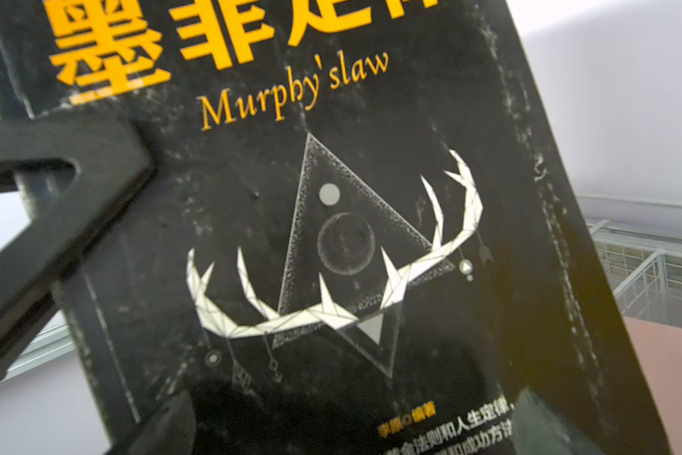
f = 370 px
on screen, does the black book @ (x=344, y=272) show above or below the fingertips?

The black book @ (x=344, y=272) appears above the fingertips in the picture.

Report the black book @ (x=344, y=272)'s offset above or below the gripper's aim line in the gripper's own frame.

Go 2.2cm up.

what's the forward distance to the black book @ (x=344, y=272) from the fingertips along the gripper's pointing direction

Something like 2.6cm.

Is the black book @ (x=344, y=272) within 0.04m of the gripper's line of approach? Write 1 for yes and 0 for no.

1

